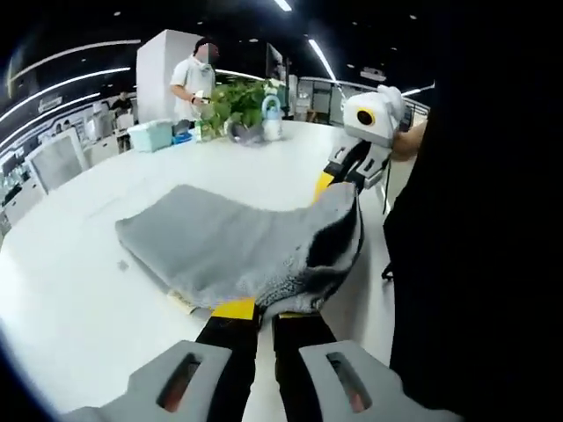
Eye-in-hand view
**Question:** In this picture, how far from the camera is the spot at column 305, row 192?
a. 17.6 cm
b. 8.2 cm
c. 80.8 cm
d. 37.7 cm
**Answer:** d

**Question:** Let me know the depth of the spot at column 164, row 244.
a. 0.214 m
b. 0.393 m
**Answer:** a

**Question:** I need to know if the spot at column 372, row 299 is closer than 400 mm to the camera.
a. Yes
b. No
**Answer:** a

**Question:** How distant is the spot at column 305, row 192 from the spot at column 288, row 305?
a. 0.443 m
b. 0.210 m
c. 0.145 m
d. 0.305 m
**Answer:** d

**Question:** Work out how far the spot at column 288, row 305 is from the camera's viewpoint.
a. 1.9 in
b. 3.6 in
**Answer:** b

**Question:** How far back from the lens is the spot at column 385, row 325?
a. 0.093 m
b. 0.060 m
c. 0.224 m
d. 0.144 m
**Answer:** d

